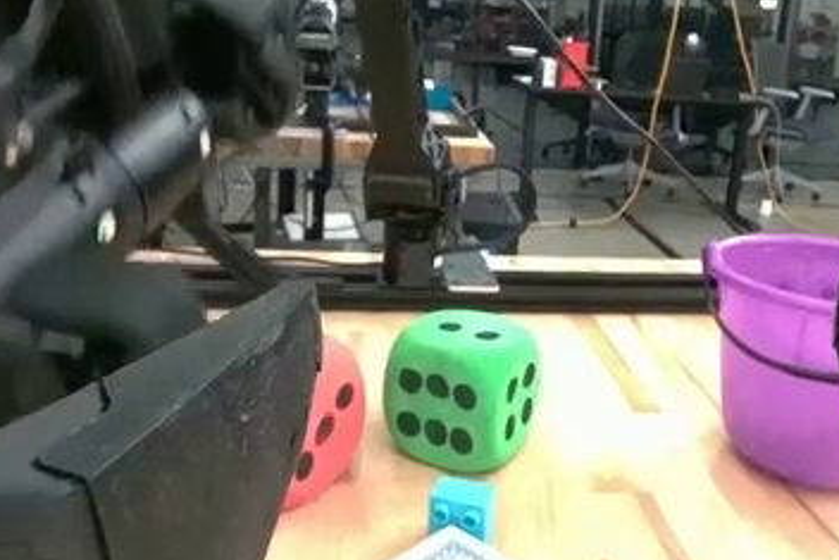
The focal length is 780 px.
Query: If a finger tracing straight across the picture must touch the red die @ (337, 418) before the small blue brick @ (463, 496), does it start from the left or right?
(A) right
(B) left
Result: B
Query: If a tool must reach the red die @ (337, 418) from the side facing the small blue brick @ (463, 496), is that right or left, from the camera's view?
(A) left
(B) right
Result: B
